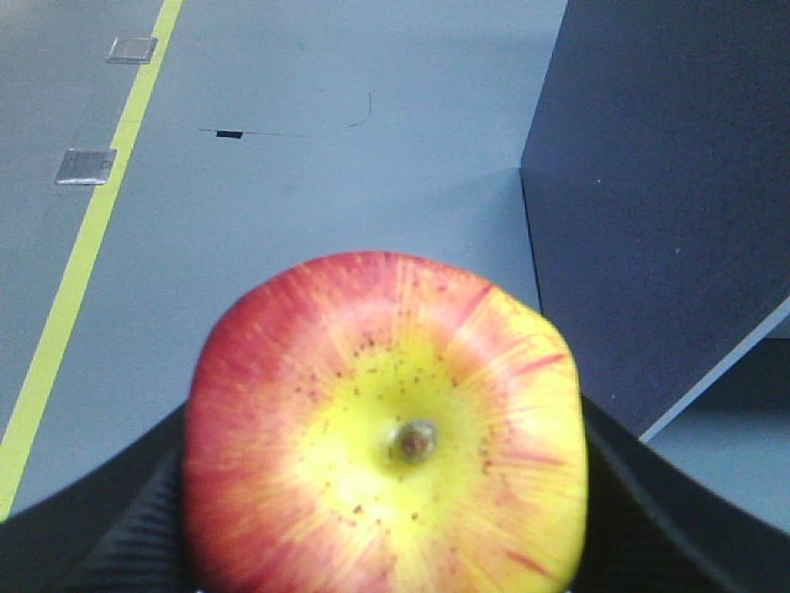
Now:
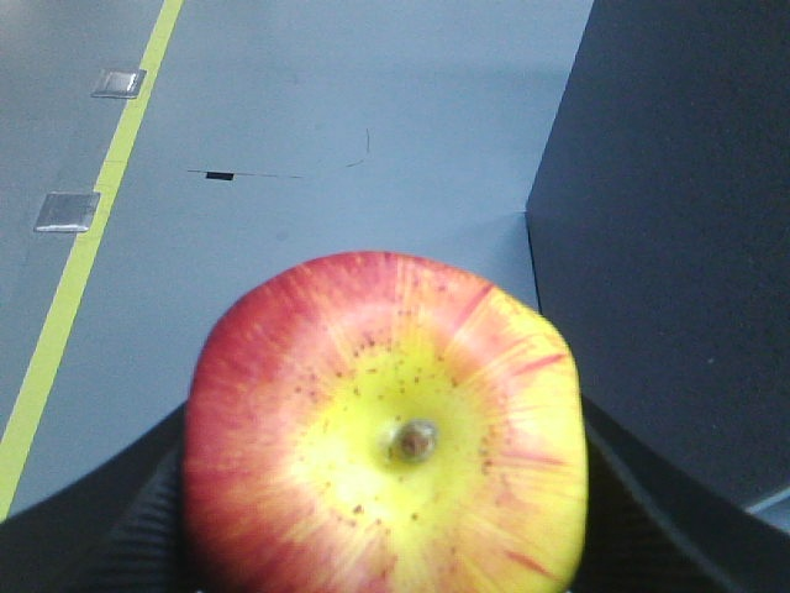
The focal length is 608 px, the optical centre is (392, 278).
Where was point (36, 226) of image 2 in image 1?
[56, 180]
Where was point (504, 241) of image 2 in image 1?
[499, 194]
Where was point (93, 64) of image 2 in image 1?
[106, 33]
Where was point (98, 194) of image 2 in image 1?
[114, 150]
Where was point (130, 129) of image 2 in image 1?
[143, 91]
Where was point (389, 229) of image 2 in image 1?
[390, 182]
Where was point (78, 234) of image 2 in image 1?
[96, 186]
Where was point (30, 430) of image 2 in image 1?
[55, 360]
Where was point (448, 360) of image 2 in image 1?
moved
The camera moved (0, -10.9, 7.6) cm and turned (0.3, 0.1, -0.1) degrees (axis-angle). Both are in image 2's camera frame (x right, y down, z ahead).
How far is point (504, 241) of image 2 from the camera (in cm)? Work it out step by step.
Same point in image 1: (499, 194)
Lens distortion: small
With the camera's turn undone = (499, 194) rotated by (-0.3, -0.1, 0.1) degrees = (498, 197)
Disparity in y = 197 − 241 = -44 px
Pixels from centre = 197 − 278 = -81 px
Depth = (focal length × move down − pixels from centre × move ahead) ÷ disparity = (608 × (-10.9) − (-81) × 7.6) ÷ (-44) = (-6627.2 − (-615.6)) ÷ (-44) = -6011.6 ÷ (-44) = 136.6 cm
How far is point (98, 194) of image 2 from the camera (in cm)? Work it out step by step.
Same point in image 1: (114, 150)
Lens distortion: small
With the camera's turn undone = (114, 150) rotated by (-0.3, -0.1, 0.1) degrees = (113, 153)
Disparity in y = 153 − 194 = -41 px
Pixels from centre = 153 − 278 = -125 px
Depth = (focal length × move down − pixels from centre × move ahead) ÷ disparity = (608 × (-10.9) − (-125) × 7.6) ÷ (-41) = (-6627.2 − (-950)) ÷ (-41) = -5677.2 ÷ (-41) = 138.5 cm
